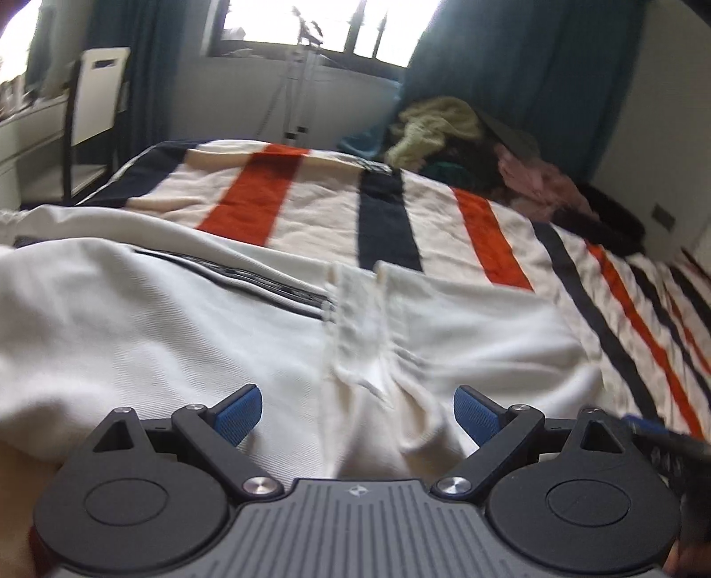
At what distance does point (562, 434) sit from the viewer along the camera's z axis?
83 mm

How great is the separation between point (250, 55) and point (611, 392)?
1.936m

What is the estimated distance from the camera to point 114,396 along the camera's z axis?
142 millimetres

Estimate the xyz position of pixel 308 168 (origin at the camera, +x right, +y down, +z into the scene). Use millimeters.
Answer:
(-96, -264, 574)

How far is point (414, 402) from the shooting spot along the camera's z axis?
0.214 m

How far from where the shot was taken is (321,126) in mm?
1538

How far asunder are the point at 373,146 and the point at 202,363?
1.499 meters

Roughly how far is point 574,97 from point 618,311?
171.7 cm

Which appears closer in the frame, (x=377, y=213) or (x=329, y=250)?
(x=329, y=250)

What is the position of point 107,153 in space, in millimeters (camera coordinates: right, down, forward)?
(-1152, -716, 1055)

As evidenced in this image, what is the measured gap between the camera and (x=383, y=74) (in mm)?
1462

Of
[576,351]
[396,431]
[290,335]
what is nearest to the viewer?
[396,431]

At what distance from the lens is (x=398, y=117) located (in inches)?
56.03

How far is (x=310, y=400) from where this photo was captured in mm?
213

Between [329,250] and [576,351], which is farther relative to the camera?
[329,250]

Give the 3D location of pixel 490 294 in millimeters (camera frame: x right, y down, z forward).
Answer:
(153, -18, 366)

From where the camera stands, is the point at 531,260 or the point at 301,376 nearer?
the point at 301,376

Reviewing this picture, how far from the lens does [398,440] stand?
0.611ft

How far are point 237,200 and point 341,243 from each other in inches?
6.63

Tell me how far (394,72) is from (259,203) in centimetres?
154.3

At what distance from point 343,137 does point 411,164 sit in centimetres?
40.4

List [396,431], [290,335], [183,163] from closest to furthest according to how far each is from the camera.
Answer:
[396,431] < [290,335] < [183,163]

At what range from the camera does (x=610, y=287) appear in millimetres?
630
